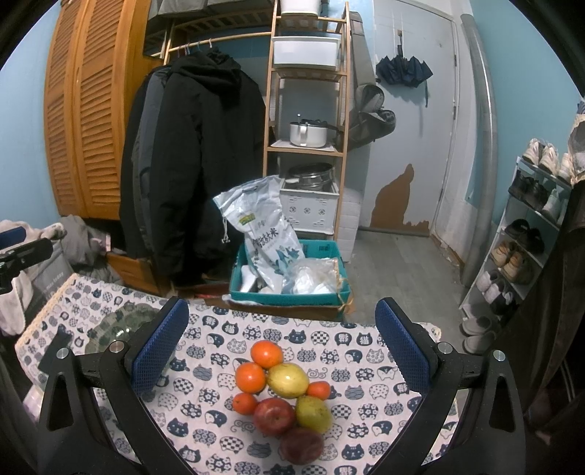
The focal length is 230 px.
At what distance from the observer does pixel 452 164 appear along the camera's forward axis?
1.326 m

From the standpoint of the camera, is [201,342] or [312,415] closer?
[312,415]

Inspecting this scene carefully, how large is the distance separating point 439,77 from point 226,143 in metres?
1.636

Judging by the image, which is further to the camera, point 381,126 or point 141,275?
point 141,275

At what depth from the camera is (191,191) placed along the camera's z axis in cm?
64.2

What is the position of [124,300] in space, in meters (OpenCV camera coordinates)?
(-0.452, 0.183, 0.508)

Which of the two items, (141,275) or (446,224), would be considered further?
(446,224)

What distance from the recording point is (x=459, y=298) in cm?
103.3

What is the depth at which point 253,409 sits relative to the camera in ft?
0.988

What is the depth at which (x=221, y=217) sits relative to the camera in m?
0.703

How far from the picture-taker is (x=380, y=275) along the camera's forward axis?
49.59 inches

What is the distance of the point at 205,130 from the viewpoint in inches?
24.25

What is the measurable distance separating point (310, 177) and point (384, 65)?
0.996 m

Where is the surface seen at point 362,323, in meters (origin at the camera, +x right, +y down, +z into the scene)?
(0.374, 0.409, 0.955)

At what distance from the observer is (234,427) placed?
287mm

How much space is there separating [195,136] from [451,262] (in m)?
1.780

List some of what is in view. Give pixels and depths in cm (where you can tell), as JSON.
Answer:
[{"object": "shoe rack", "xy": [527, 238]}, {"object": "bowl", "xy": [117, 325], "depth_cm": 44.9}, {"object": "dark red fruit", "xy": [301, 445]}, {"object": "yellow fruit", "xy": [288, 380], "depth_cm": 33.8}, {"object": "rice bag", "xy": [263, 234], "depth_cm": 70.1}, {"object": "red apple", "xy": [274, 417], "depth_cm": 27.4}]

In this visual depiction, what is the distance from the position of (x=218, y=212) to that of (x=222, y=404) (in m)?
0.552
